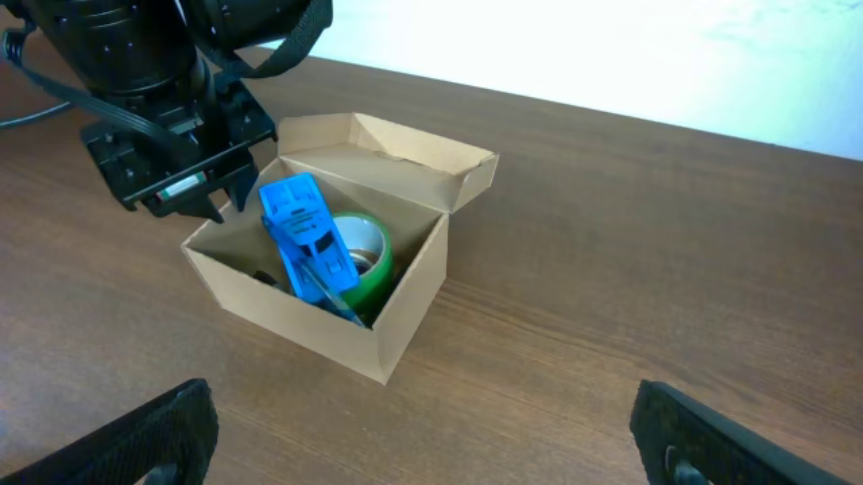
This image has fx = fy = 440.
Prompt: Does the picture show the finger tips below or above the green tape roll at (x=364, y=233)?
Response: The finger tips appear below the green tape roll at (x=364, y=233) in the picture.

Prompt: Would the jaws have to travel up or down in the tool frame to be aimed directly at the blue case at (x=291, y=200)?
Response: For pointing at the blue case at (x=291, y=200), the required vertical shift in gripper coordinates is down.

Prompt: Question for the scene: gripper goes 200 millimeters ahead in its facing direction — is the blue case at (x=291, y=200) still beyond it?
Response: yes

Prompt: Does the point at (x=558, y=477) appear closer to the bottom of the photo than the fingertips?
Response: Yes.

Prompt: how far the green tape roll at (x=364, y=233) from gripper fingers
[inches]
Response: The green tape roll at (x=364, y=233) is 13.6 inches away.

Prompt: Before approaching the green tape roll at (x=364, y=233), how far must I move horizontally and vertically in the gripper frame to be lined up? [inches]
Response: The alignment correction needed for the green tape roll at (x=364, y=233) in the end effector's frame is 2.5 inches to the left and 4.0 inches down.

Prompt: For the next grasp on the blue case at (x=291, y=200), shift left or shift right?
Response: The answer is left.

